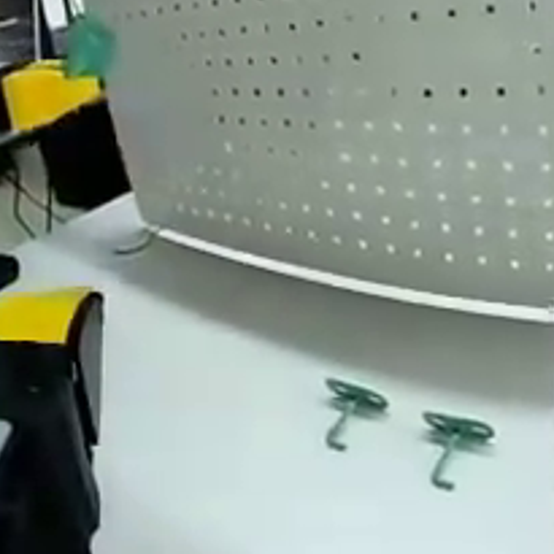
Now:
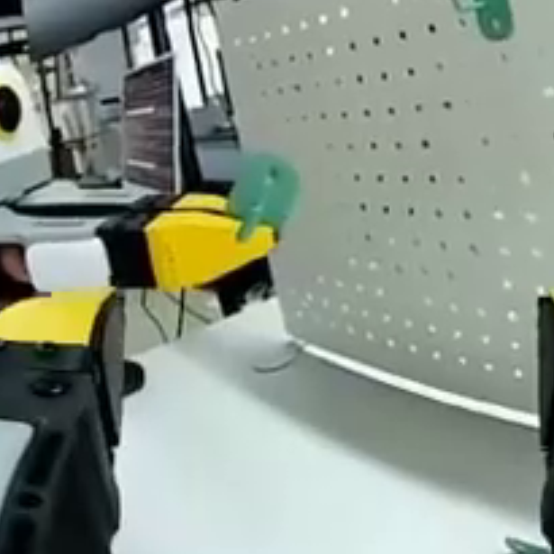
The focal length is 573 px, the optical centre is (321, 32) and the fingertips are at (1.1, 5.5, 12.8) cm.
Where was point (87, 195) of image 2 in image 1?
out of view
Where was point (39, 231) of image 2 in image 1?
out of view
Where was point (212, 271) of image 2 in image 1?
[54, 111]
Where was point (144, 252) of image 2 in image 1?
[1, 97]
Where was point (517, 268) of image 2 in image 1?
[345, 144]
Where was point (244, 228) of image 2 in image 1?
[71, 70]
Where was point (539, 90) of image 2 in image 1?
out of view
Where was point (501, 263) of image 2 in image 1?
[330, 140]
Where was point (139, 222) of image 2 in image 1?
out of view
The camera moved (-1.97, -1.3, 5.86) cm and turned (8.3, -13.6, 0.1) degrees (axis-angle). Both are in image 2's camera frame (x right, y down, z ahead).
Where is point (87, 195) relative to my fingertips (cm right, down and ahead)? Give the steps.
In image 1: out of view, so can't triangulate
Estimated depth ~ 24.9 cm
Right of the camera ~ -11.1 cm
Down from the camera ~ 7.8 cm
Offset = (right, down, depth) - fingertips = (-11.1, 7.8, 24.9) - (1.1, 5.5, 12.8) = (-12.2, 2.3, 12.1) cm
Between the fingers? no
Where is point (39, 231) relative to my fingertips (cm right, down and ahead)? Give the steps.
In image 1: out of view, so can't triangulate
Estimated depth ~ 19.5 cm
Right of the camera ~ -11.1 cm
Down from the camera ~ 7.8 cm
Offset = (right, down, depth) - fingertips = (-11.1, 7.8, 19.5) - (1.1, 5.5, 12.8) = (-12.2, 2.3, 6.7) cm
Between the fingers? no
